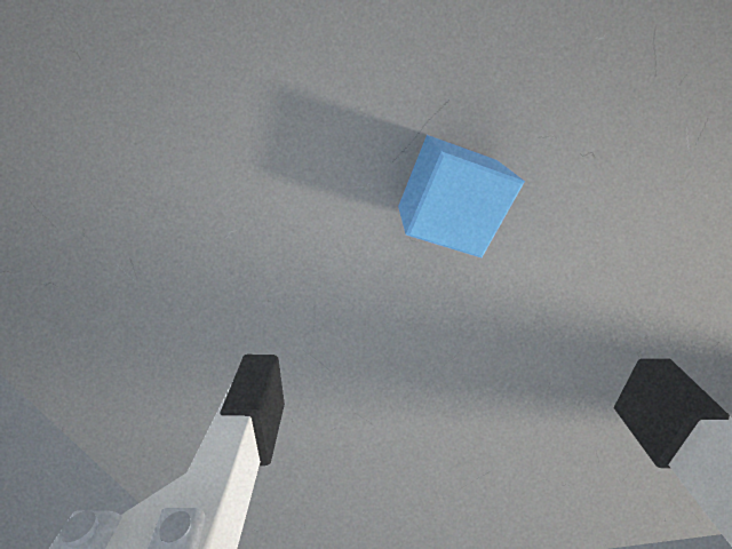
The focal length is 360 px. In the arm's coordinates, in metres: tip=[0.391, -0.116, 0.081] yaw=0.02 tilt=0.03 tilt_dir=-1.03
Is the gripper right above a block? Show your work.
Block: pixel (456, 197)
Going straight down, the gripper lands at: (402, 207)
Error right in the picture ≈ 0.019 m
Error up in the picture ≈ 0.022 m
Picture right, in the arm's axes = (cos(yaw), sin(yaw)) = (cos(0.02), sin(0.02)) = (1.000, 0.020)
Picture up, in the arm's axes = (-sin(yaw), cos(yaw)) = (-0.020, 1.000)
Move = error right × picture right + error up × picture up = 0.019 × (1.000, 0.020) + 0.022 × (-0.020, 1.000) = (0.019, 0.022) m
New position = tip + move = (0.391, -0.116) + (0.019, 0.022) = (0.410, -0.094) m
Length of the move = √(0.019² + 0.022²) = 0.029 m
Lined up (within 0.02 m)? 0.029 ≥ 0.02, so no
